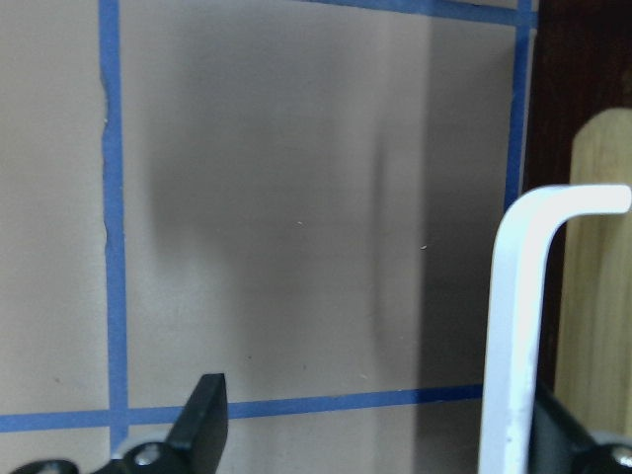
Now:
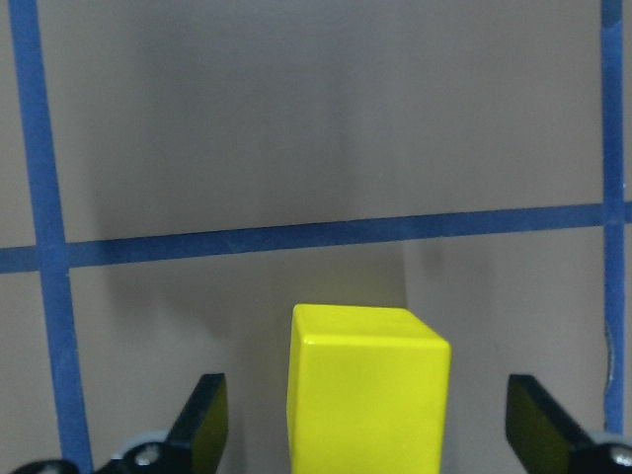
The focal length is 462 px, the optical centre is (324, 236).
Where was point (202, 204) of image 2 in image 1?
out of view
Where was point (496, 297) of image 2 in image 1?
out of view
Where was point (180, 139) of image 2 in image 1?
out of view
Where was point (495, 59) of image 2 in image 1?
out of view
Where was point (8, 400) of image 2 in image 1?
out of view
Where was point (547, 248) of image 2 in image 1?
out of view
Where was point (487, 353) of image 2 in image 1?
out of view
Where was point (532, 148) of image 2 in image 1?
out of view
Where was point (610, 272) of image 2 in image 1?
[105, 23]
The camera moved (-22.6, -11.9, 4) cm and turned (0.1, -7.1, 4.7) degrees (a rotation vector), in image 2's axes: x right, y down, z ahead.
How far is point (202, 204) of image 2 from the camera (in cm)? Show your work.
In image 1: out of view, so can't triangulate
Depth ≈ 19.1 cm
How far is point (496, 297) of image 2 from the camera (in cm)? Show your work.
In image 1: out of view, so can't triangulate
Depth ≈ 21.0 cm
